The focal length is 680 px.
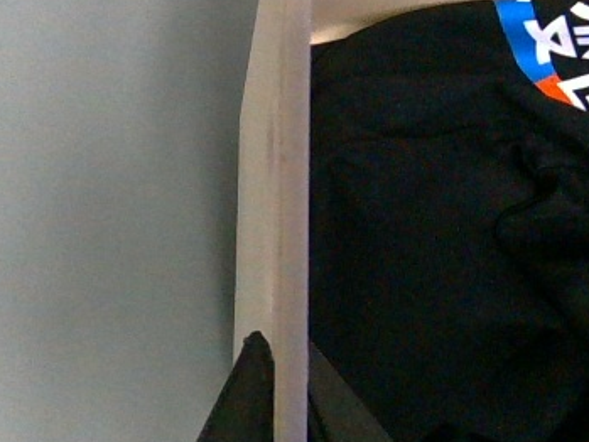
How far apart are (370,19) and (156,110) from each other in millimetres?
107

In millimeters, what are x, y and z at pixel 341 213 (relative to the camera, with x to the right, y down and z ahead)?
(17, -3, 263)

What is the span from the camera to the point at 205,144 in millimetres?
320

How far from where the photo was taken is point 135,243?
310 millimetres

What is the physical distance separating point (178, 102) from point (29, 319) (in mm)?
125

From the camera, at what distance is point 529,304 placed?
28.4cm

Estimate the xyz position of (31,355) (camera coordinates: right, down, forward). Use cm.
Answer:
(-12.1, 6.2, 29.6)

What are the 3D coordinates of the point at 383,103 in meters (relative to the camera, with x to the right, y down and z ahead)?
(0.035, -0.047, 0.275)

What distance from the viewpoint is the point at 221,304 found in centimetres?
31.2

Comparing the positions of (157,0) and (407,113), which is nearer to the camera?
(407,113)

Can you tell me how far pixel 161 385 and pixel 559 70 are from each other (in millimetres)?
223

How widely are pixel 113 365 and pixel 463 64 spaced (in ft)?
0.66

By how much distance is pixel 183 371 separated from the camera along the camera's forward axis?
12.03 inches

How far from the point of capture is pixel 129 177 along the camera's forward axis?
0.31 m

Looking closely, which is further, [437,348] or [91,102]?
[91,102]

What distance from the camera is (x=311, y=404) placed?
0.08 metres

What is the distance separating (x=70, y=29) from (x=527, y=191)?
221 millimetres

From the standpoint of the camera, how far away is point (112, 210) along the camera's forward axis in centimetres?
31.0

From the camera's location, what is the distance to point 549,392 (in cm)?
27.1
